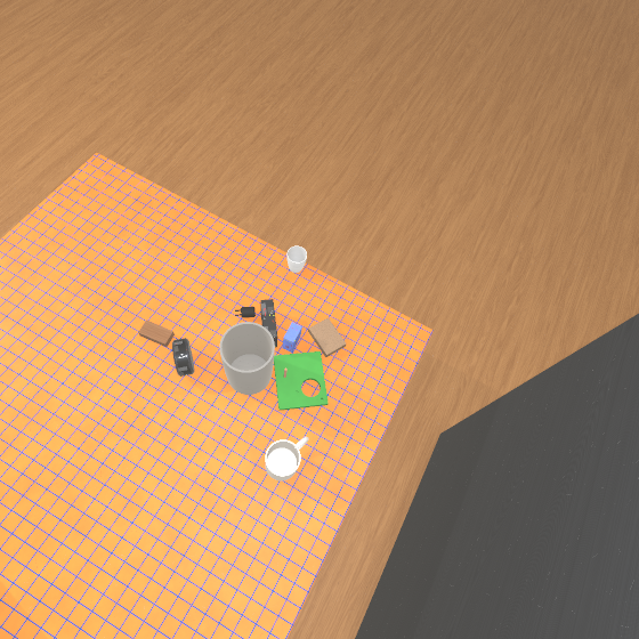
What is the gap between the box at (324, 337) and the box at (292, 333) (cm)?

2.6

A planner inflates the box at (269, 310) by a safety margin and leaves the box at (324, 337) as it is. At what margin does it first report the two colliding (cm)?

8.3

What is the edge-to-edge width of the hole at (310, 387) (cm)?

4.6

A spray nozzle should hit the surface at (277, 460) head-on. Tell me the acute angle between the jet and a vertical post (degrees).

0

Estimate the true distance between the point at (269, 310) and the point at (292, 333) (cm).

8.2

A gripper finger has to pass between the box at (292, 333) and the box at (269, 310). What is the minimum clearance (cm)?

1.4

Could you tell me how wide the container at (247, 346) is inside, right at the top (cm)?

10.4

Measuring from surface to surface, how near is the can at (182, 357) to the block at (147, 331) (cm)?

2.7

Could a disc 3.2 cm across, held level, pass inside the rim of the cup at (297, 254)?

Yes.

